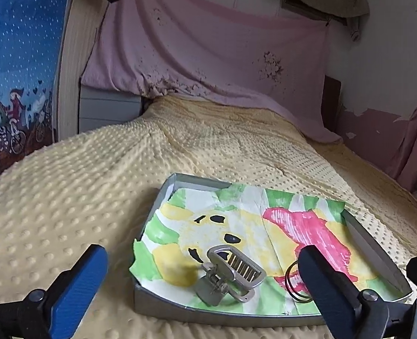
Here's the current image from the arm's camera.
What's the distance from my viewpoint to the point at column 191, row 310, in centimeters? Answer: 15.0 centimeters
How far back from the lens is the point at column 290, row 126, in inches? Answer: 49.9 inches
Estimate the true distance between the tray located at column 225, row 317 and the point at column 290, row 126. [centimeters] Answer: 126.0 centimeters
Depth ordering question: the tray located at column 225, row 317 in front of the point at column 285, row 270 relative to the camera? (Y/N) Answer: Y
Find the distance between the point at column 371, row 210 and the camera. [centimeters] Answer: 64.6 centimeters
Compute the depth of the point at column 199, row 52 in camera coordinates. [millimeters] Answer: 1461 millimeters
